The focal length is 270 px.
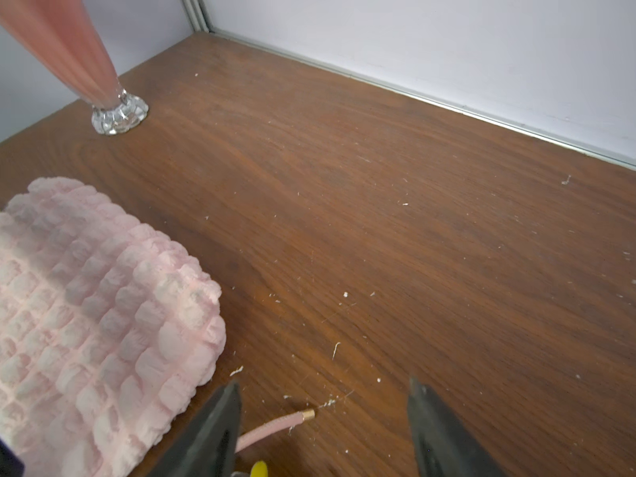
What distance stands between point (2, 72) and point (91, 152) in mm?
212

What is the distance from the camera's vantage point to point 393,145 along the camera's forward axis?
417 mm

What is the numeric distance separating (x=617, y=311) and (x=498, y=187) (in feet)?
0.55

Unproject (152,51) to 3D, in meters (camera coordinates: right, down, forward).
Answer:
(-0.387, -0.405, 0.608)

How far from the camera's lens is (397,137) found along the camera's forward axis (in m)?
0.43

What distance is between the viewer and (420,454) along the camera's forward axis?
8.2 cm

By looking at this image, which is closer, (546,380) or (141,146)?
(546,380)

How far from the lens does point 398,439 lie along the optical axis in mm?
207

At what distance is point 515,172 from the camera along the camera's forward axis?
36.8 cm

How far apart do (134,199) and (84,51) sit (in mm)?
220

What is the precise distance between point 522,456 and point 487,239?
0.19 m

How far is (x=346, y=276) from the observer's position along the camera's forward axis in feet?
0.96

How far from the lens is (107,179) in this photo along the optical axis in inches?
16.03

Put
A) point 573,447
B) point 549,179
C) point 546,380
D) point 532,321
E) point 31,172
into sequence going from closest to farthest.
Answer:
point 573,447
point 546,380
point 532,321
point 549,179
point 31,172

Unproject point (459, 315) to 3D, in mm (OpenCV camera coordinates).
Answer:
(135, 68, 261)

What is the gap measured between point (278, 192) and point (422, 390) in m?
0.32

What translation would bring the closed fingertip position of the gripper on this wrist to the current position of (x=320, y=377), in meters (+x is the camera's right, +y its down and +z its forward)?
(0.005, 0.064, 0.141)

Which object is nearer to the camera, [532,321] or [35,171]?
[532,321]

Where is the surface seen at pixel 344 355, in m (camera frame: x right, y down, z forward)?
(0.024, 0.100, 0.246)

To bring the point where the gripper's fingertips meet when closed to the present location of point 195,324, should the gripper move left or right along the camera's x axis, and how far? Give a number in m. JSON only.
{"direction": "left", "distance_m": 0.101}

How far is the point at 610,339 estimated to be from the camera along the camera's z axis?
240mm

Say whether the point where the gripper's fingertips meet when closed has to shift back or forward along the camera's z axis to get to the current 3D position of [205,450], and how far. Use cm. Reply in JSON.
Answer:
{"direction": "back", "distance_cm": 2.6}

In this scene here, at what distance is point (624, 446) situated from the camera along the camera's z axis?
19.7cm

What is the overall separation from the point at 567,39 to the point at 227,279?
0.46 metres

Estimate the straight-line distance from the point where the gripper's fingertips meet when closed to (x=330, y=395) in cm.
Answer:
15.2

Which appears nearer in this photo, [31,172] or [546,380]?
[546,380]

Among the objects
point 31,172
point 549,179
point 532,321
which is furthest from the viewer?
point 31,172
